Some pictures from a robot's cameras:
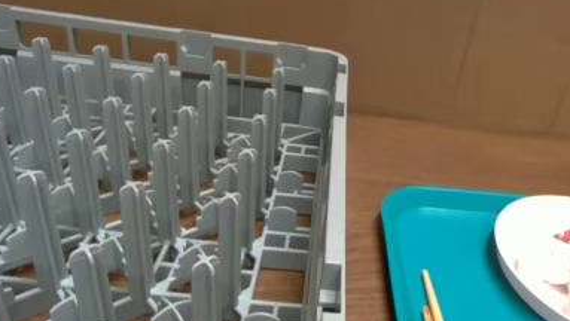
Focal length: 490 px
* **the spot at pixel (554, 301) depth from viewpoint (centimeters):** 31.7
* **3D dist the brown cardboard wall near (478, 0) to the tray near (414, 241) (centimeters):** 30.9
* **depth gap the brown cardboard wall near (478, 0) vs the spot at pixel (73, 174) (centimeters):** 18.5
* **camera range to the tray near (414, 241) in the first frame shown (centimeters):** 38.6
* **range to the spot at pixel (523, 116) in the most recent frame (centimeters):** 59.3
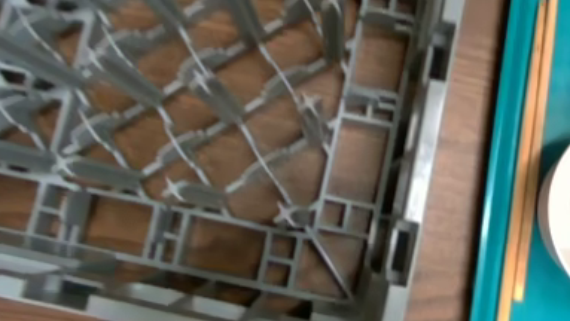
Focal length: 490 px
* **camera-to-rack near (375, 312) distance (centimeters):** 21.9
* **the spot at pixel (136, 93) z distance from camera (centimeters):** 28.6
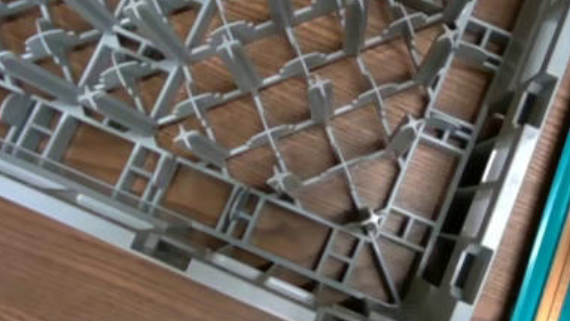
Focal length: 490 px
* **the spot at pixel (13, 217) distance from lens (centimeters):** 35.9
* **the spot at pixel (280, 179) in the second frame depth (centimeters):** 31.2
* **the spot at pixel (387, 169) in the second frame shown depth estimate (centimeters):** 29.4
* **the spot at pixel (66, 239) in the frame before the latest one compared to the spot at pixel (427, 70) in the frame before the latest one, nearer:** spot at pixel (427, 70) in the frame before the latest one
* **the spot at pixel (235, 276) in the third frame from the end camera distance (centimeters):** 28.6
